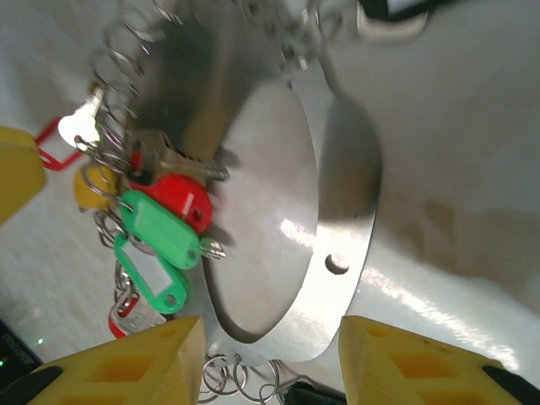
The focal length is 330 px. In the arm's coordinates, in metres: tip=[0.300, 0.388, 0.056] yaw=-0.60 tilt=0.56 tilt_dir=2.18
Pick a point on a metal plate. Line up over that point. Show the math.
Metal plate: pixel (297, 204)
Going straight down, the gripper lands at: (326, 274)
Error right in the image ~ -0.013 m
Error up in the image ~ 0.026 m
Image right, in the arm's axes = (cos(yaw), sin(yaw)) = (cos(-0.60), sin(-0.60)) = (0.825, -0.565)
Image up, in the arm's axes = (-sin(yaw), cos(yaw)) = (0.565, 0.825)
Move = error right * image right + error up * image up = -0.013 * (0.825, -0.565) + 0.026 * (0.565, 0.825) = (0.004, 0.029) m
Target = tip + move = (0.300, 0.388) + (0.004, 0.029) = (0.304, 0.417) m
Length of the move = sqrt(0.004**2 + 0.029**2) = 0.029 m
Already lined up (within 0.02 m)? 0.029 >= 0.02, so no
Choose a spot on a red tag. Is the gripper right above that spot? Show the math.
Red tag: pixel (179, 193)
Going straight down, the gripper lands at: (326, 274)
Error right in the image ~ -0.063 m
Error up in the image ~ 0.027 m
Image right, in the arm's axes = (cos(yaw), sin(yaw)) = (cos(-0.60), sin(-0.60)) = (0.825, -0.565)
Image up, in the arm's axes = (-sin(yaw), cos(yaw)) = (0.565, 0.825)
Move = error right * image right + error up * image up = -0.063 * (0.825, -0.565) + 0.027 * (0.565, 0.825) = (-0.037, 0.058) m
Target = tip + move = (0.300, 0.388) + (-0.037, 0.058) = (0.263, 0.446) m
Length of the move = sqrt((-0.037)**2 + 0.058**2) = 0.069 m
Lined up (within 0.02 m)? 0.069 >= 0.02, so no
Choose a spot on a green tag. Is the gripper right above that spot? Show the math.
Green tag: pixel (175, 242)
Going straight down, the gripper lands at: (326, 274)
Error right in the image ~ -0.066 m
Error up in the image ~ 0.004 m
Image right, in the arm's axes = (cos(yaw), sin(yaw)) = (cos(-0.60), sin(-0.60)) = (0.825, -0.565)
Image up, in the arm's axes = (-sin(yaw), cos(yaw)) = (0.565, 0.825)
Move = error right * image right + error up * image up = -0.066 * (0.825, -0.565) + 0.004 * (0.565, 0.825) = (-0.052, 0.041) m
Target = tip + move = (0.300, 0.388) + (-0.052, 0.041) = (0.248, 0.429) m
Length of the move = sqrt((-0.052)**2 + 0.041**2) = 0.066 m
Lined up (within 0.02 m)? 0.066 >= 0.02, so no
